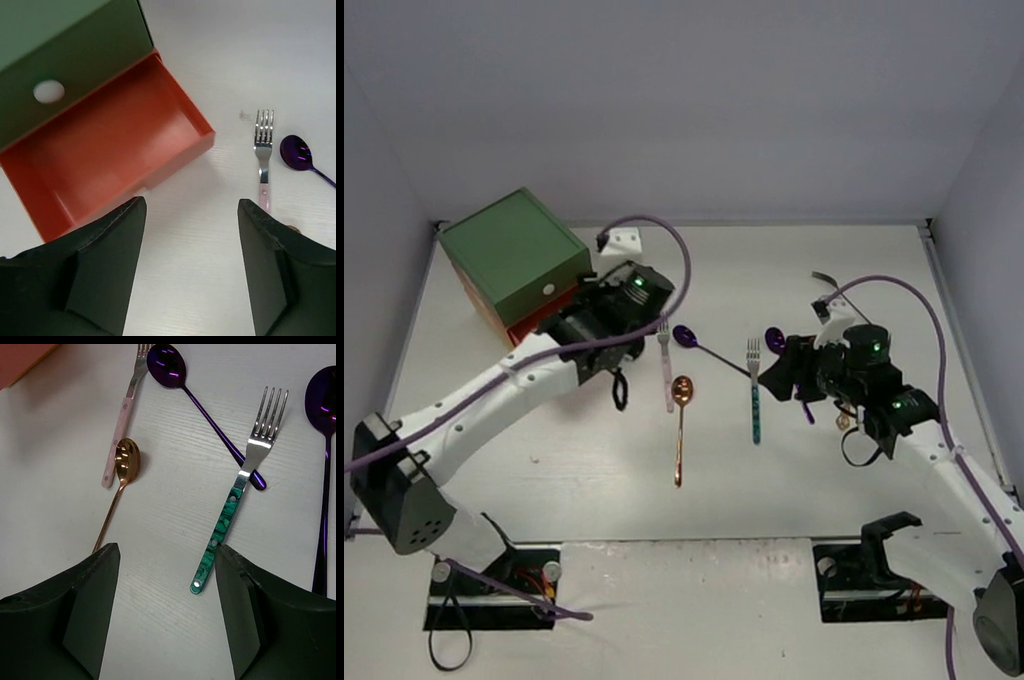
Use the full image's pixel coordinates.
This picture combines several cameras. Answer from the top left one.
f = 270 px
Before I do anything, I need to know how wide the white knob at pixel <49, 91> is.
0.021 metres

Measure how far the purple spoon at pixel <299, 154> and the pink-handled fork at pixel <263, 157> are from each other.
0.046 metres

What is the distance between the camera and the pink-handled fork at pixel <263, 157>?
0.372 metres

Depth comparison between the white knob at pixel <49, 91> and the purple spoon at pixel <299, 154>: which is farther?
the purple spoon

